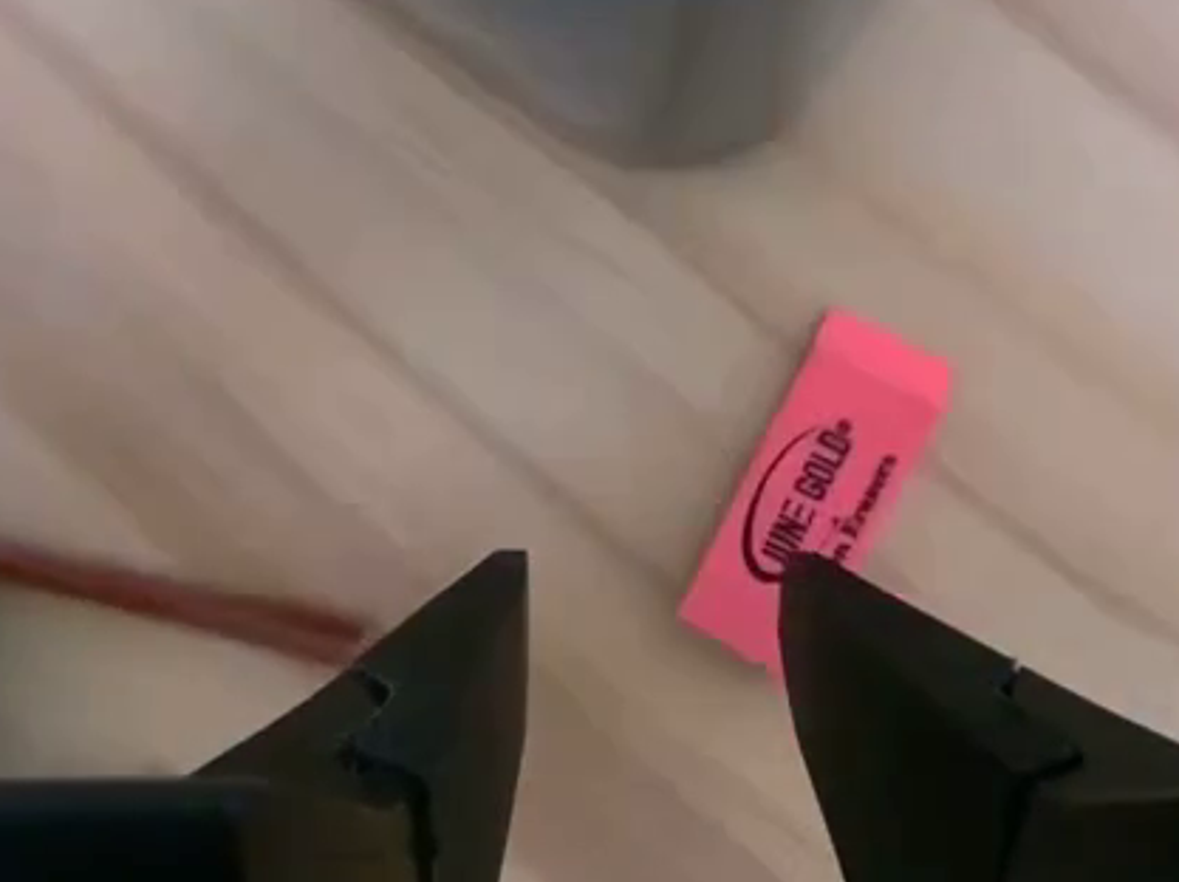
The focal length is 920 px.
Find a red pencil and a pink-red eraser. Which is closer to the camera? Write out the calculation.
Red pencil: pixel (18, 566), depth ≈ 15.7 cm
Pink-red eraser: pixel (812, 493), depth ≈ 13.6 cm
Compare the depths: 13.6 < 15.7
Answer: pink-red eraser
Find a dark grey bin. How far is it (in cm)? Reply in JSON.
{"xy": [640, 18], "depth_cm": 14.2}
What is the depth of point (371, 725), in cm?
6.5
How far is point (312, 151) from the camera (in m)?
0.151
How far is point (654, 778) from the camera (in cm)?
14.4
